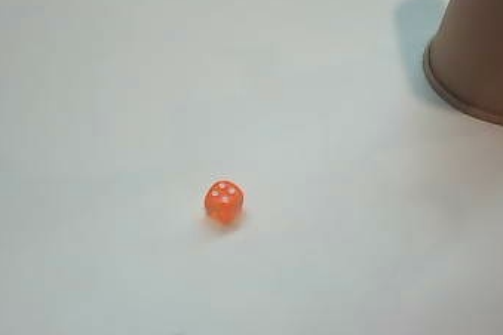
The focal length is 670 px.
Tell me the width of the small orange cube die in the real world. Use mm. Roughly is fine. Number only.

15

